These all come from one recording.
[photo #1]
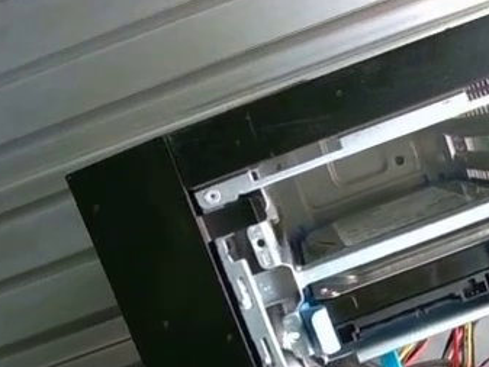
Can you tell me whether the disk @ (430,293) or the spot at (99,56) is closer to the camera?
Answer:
the disk @ (430,293)
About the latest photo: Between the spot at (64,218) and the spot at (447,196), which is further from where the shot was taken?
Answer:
the spot at (64,218)
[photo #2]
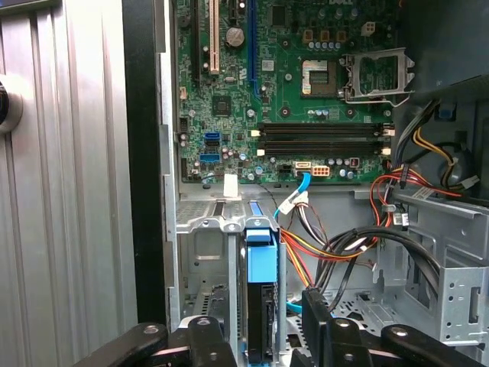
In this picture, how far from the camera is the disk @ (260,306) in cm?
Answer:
22.3 centimetres
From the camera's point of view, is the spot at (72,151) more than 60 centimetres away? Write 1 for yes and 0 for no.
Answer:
0
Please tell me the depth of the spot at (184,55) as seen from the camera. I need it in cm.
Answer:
33.0 centimetres
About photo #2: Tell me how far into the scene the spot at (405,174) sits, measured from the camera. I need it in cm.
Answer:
31.7 centimetres
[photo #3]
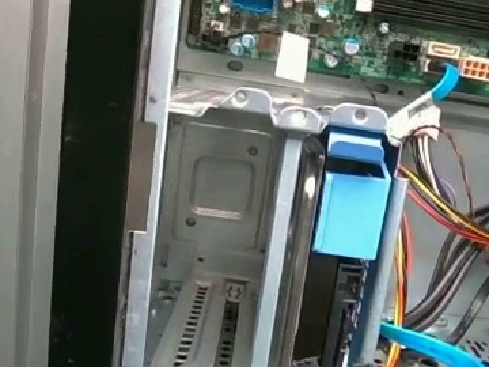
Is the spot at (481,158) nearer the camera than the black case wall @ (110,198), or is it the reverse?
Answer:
the black case wall @ (110,198)
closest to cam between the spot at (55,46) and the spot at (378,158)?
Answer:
the spot at (378,158)
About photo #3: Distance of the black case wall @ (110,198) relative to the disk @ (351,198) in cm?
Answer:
7.2 centimetres
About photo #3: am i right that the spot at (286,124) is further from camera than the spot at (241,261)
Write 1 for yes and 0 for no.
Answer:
0
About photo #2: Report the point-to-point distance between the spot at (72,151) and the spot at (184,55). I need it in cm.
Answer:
17.3 centimetres
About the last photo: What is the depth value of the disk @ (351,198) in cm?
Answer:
16.7 centimetres
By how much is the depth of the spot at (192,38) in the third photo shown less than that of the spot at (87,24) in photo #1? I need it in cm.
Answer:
6.1 centimetres
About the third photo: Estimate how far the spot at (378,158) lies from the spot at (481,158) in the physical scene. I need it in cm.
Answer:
18.9 centimetres
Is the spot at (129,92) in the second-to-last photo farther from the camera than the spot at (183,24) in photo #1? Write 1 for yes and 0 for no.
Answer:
0
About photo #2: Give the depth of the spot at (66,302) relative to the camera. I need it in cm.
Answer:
37.5 centimetres
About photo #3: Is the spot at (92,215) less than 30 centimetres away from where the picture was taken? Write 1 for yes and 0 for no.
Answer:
1
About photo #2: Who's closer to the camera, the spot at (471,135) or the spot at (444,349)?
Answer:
the spot at (444,349)
